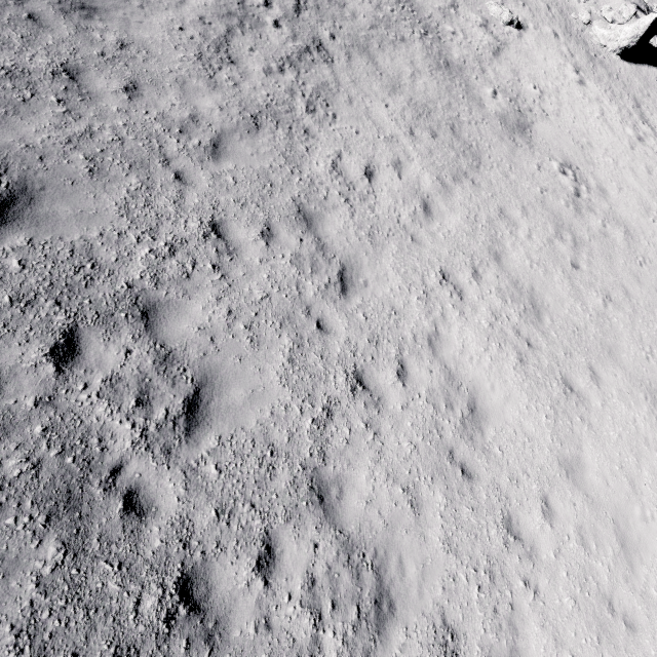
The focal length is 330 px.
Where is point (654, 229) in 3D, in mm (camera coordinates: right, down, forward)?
(13286, -4038, 13391)

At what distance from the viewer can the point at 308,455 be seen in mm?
5555

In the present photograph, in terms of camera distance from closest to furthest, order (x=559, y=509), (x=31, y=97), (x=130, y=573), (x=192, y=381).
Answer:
(x=130, y=573) → (x=192, y=381) → (x=31, y=97) → (x=559, y=509)

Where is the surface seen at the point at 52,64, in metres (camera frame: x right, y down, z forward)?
(-5.25, -5.04, 6.26)

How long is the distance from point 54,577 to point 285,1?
52.7 ft

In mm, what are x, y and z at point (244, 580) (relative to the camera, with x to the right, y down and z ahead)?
(-1148, 3458, 4508)

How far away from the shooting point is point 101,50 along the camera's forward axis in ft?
22.7

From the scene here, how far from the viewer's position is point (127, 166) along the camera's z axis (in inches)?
244

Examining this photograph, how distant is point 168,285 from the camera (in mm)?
5648

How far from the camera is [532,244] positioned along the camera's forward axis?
10.6 metres

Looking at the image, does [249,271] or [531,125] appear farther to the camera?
[531,125]

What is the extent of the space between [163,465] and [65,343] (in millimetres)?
2223

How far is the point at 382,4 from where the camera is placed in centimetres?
1438

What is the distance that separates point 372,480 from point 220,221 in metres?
5.75

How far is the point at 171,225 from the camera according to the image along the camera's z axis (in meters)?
6.12

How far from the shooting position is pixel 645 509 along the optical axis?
7598mm

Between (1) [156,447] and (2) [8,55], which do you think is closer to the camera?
(1) [156,447]

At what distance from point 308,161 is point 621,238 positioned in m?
12.1

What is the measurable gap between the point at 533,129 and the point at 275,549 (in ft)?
58.6

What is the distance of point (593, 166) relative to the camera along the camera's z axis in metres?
14.4

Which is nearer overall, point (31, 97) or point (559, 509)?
point (31, 97)

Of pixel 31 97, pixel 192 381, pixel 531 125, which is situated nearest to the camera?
pixel 192 381

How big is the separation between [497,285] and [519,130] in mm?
8950
